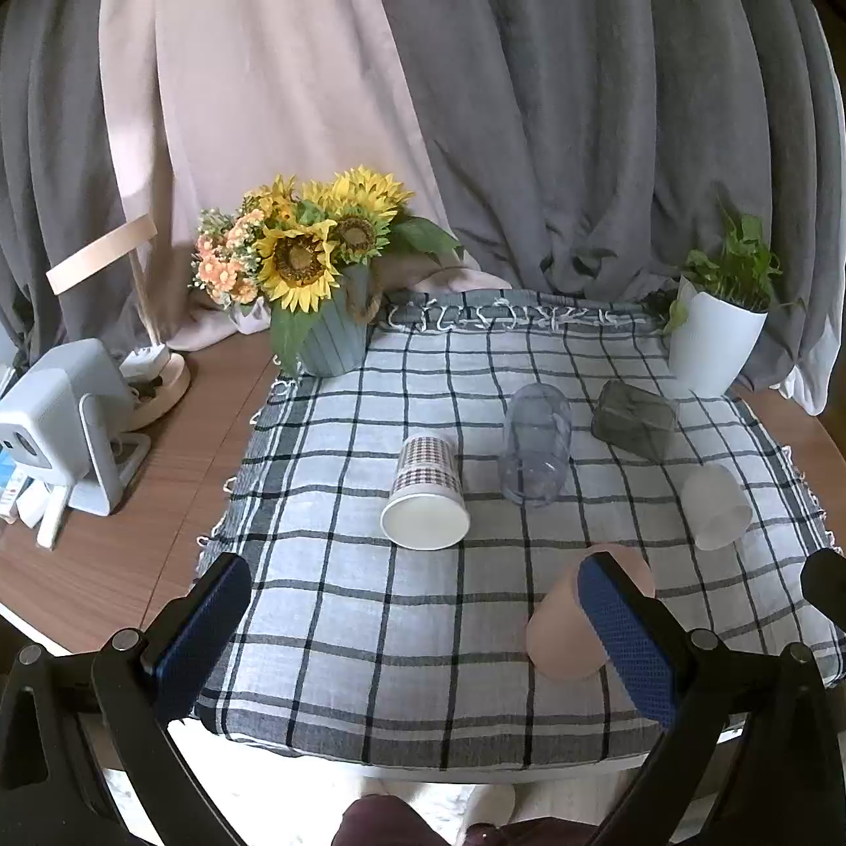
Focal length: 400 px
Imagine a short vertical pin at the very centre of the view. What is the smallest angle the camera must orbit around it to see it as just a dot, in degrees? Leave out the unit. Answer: 48
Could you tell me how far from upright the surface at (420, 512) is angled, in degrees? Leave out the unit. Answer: 8
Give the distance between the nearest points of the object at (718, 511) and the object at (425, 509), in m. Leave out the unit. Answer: 0.208
